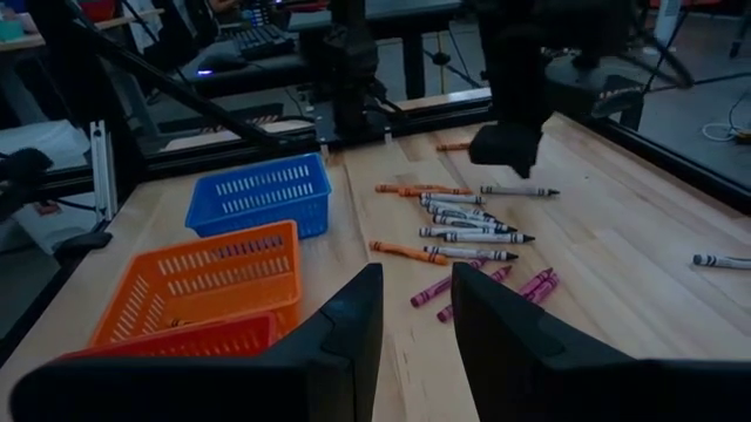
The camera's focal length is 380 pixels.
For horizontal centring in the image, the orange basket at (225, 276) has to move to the right.
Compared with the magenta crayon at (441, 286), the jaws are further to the left in the image.
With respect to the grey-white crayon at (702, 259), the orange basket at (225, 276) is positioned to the left in the frame.
